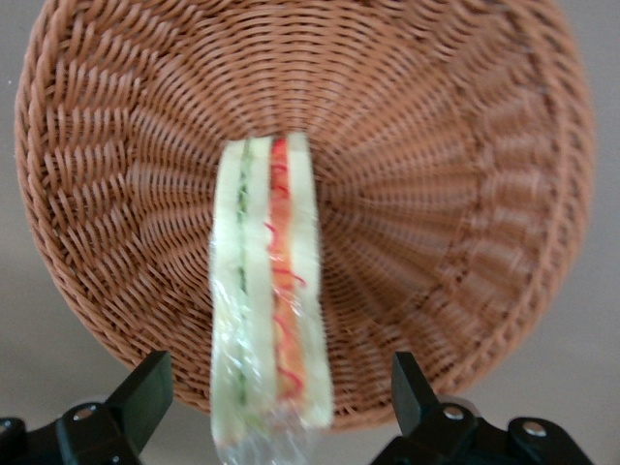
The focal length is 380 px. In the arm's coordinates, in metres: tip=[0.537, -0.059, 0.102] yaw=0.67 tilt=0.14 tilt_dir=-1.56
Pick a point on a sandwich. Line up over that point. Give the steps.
Sandwich: at (266, 328)
Spot straight below the gripper: (284, 357)
Error right in the picture: about -0.007 m
Error up in the picture: about 0.013 m
Picture right, in the arm's axes = (cos(yaw), sin(yaw)) = (cos(0.67), sin(0.67)) = (0.784, 0.621)
Picture up, in the arm's axes = (-sin(yaw), cos(yaw)) = (-0.621, 0.784)
Move = error right * picture right + error up * picture up = -0.007 * (0.784, 0.621) + 0.013 * (-0.621, 0.784) = (-0.014, 0.006) m
Goal = tip + move = (0.537, -0.059) + (-0.014, 0.006) = (0.523, -0.053) m
Length of the move = sqrt((-0.014)^2 + 0.006^2) = 0.015 m
Lined up already (within 0.02 m)? 0.015 < 0.02, so yes
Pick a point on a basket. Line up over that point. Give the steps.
Basket: at (455, 194)
Spot straight below the gripper: (284, 357)
Error right in the picture: about 0.092 m
Error up in the picture: about 0.057 m
Picture right, in the arm's axes = (cos(yaw), sin(yaw)) = (cos(0.67), sin(0.67)) = (0.784, 0.621)
Picture up, in the arm's axes = (-sin(yaw), cos(yaw)) = (-0.621, 0.784)
Move = error right * picture right + error up * picture up = 0.092 * (0.784, 0.621) + 0.057 * (-0.621, 0.784) = (0.037, 0.102) m
Goal = tip + move = (0.537, -0.059) + (0.037, 0.102) = (0.574, 0.043) m
Length of the move = sqrt(0.037^2 + 0.102^2) = 0.109 m
Lined up already (within 0.02 m)? 0.109 >= 0.02, so no
